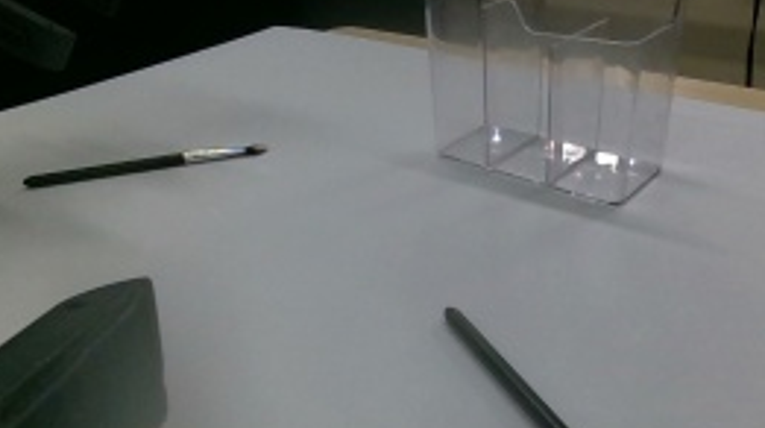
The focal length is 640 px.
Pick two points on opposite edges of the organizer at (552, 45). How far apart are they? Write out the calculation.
Physical size ≈ 13.1 cm
Opposite edges: (431, 75), (670, 95)
Size in pixels = sqrt((670 - 431)^2 + (95 - 75)^2) = 240 px
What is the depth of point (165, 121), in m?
0.498
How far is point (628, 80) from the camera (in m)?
0.294
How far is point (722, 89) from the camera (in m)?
0.518
